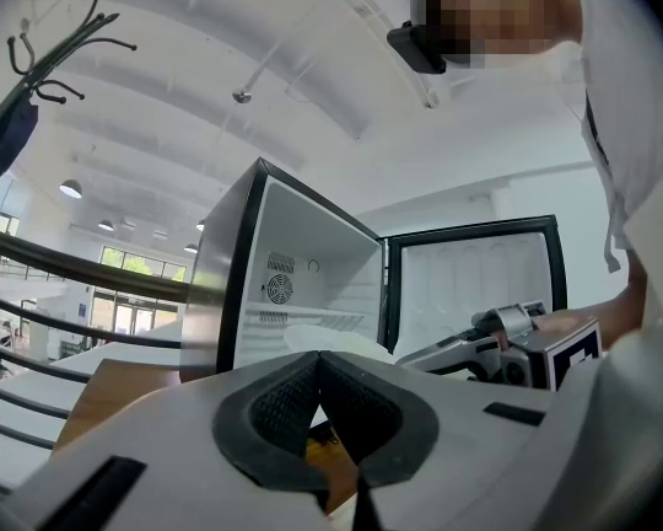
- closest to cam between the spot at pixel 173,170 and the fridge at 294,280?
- the fridge at 294,280
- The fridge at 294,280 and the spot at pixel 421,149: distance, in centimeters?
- 300.5 centimeters
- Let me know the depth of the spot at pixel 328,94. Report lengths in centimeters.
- 231.0 centimeters
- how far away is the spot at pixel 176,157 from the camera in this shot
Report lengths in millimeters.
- 3024 millimeters
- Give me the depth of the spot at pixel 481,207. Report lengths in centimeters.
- 242.6 centimeters
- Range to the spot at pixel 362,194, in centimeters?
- 301.2 centimeters
